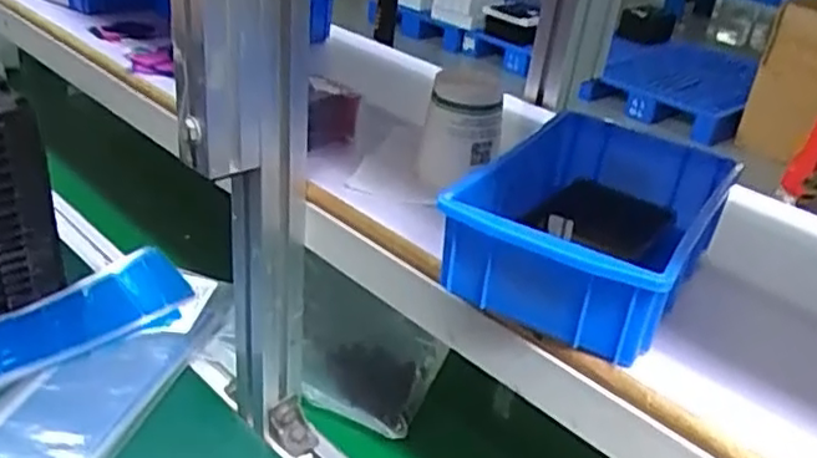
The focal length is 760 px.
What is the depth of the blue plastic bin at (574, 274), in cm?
48.1
